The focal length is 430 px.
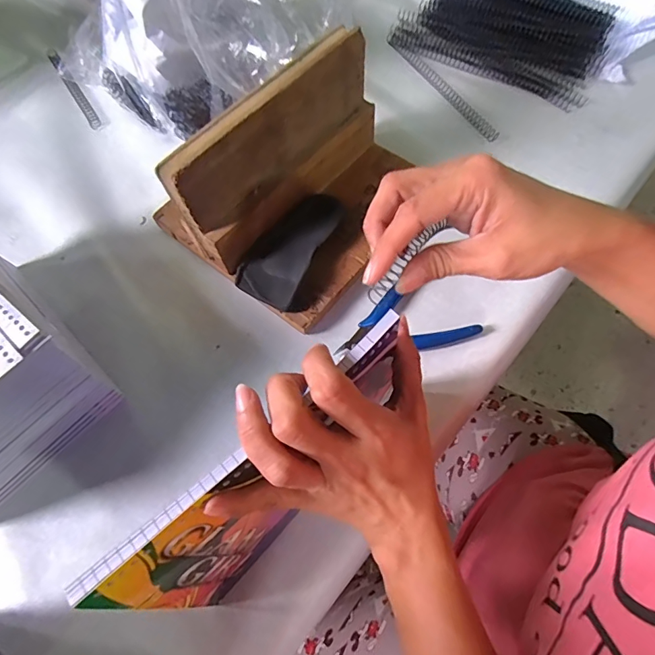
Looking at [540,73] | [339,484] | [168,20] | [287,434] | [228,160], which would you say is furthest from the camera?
[540,73]

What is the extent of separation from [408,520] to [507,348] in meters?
0.190

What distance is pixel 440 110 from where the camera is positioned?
48.8cm

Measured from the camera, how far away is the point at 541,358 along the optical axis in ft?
3.826

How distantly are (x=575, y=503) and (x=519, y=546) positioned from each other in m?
0.060

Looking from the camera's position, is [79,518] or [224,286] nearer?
[79,518]

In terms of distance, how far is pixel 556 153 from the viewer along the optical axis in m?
0.448

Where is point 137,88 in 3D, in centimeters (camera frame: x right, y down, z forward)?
(-19.8, -25.0, 45.0)

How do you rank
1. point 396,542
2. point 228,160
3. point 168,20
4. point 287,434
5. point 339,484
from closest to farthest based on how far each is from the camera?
1. point 287,434
2. point 339,484
3. point 396,542
4. point 228,160
5. point 168,20

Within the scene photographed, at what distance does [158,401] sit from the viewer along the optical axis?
367mm

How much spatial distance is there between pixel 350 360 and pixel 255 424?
5.8 centimetres

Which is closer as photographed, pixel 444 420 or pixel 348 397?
pixel 348 397

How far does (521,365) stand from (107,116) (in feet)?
3.598

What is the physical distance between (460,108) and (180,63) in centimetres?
29.8

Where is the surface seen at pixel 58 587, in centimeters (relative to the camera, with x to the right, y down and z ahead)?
(-19.2, 18.6, 30.9)

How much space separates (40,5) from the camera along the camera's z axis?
56.8 centimetres

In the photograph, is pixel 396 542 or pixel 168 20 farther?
pixel 168 20

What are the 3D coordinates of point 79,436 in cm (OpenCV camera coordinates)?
(-20.6, 9.0, 35.9)

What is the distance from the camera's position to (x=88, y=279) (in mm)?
421

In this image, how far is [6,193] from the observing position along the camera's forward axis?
467 millimetres

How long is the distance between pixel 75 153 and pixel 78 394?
1.020 ft

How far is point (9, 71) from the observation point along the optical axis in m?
0.553

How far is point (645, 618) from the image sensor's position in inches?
8.10
